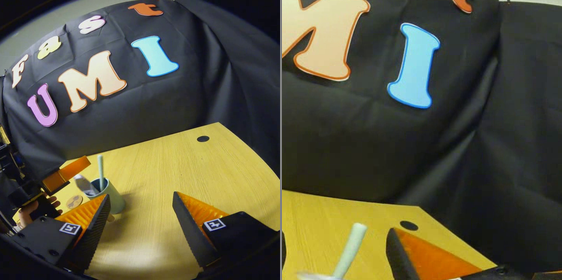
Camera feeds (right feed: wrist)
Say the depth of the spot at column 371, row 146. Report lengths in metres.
Approx. 0.58 metres
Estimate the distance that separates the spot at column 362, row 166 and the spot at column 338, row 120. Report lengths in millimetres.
Approx. 166 millimetres
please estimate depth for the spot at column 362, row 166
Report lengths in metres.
Approx. 0.58 metres
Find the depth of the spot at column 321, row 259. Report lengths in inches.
Approx. 11 inches
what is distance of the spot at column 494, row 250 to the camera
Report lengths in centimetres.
Approx. 66 centimetres
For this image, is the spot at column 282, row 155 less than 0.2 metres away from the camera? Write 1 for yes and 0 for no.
0
